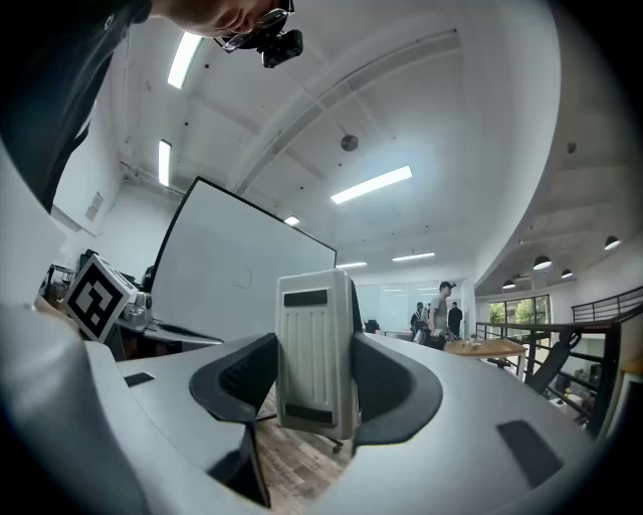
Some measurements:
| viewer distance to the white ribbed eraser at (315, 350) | 9 centimeters |
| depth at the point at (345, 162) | 231 centimeters |
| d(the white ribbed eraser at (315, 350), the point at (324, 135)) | 258 centimeters |
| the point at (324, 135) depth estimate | 189 centimeters |
